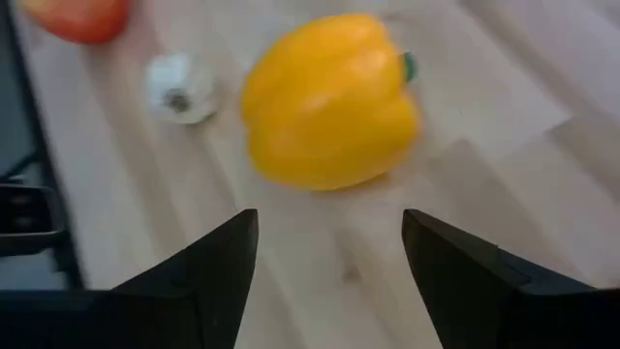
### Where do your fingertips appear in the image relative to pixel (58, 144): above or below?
below

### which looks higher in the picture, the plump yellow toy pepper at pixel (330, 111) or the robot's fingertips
the plump yellow toy pepper at pixel (330, 111)

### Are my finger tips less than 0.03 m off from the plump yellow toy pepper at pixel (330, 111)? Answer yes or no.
no

